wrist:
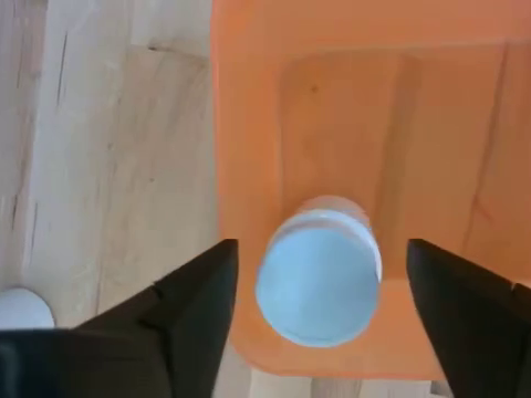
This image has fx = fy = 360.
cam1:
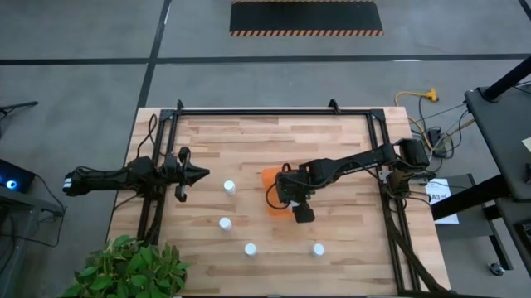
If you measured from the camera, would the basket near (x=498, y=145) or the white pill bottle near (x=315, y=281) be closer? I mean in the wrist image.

Should be the white pill bottle.

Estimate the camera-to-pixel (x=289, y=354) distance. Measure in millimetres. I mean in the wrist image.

It's about 180 mm away.

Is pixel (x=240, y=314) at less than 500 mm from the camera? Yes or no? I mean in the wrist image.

yes

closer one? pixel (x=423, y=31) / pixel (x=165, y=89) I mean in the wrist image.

Pixel (x=423, y=31) is closest.

